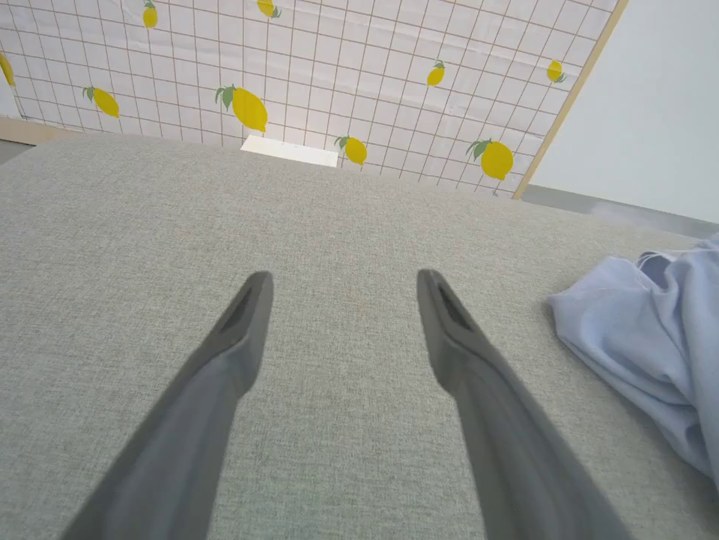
### Let me know the depth of the spot at x=272, y=140.
Close to 0.837 metres.

### What's the camera-distance offset of the spot at x=666, y=159 beyond the spot at x=532, y=39?
0.366 metres farther.

### I want to know how far the spot at x=159, y=188 is from the camera.
Depth: 0.279 metres.

